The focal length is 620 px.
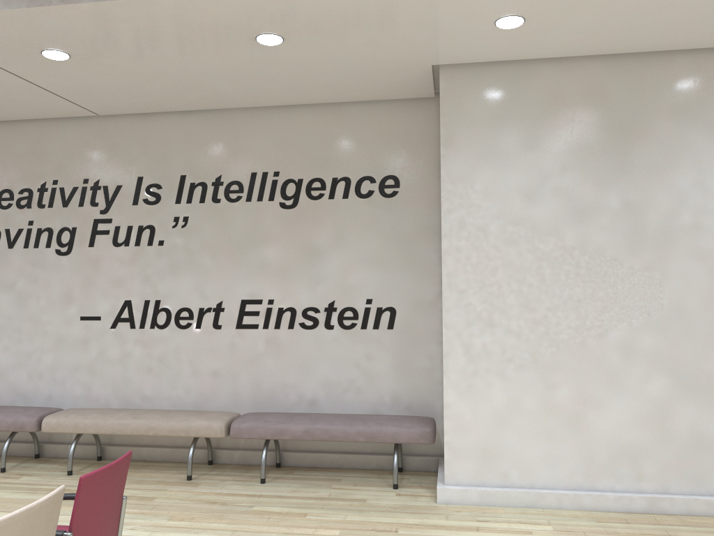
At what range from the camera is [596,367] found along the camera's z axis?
4.79 metres

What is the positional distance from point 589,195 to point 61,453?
5.62 meters

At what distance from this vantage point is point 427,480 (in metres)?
5.48

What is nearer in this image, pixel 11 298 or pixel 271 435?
pixel 271 435

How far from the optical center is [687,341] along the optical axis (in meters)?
4.70

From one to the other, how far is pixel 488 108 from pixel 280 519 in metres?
3.56

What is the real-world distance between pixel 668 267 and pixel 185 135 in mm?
4601

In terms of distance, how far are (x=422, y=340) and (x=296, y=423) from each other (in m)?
1.39

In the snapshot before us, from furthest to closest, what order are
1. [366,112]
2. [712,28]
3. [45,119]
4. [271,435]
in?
1. [45,119]
2. [366,112]
3. [271,435]
4. [712,28]

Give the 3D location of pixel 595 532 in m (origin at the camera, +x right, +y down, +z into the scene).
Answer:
(1.66, 1.83, 4.30)

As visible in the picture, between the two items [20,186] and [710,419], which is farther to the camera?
[20,186]

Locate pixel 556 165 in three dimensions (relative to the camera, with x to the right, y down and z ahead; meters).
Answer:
(1.57, -0.82, 4.88)

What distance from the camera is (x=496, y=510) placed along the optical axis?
473 cm

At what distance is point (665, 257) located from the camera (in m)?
4.74

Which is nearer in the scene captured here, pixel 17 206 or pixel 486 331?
pixel 486 331

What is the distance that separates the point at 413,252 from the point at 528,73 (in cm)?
189

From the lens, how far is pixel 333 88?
5.57 meters

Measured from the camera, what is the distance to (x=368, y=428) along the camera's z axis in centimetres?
534

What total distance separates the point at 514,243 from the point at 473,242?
321 millimetres

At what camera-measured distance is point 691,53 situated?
475 cm

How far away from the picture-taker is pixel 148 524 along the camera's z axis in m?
4.51

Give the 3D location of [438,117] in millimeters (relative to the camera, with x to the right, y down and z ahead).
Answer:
(779, -1434, 5880)

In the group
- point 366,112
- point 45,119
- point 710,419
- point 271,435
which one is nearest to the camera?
point 710,419
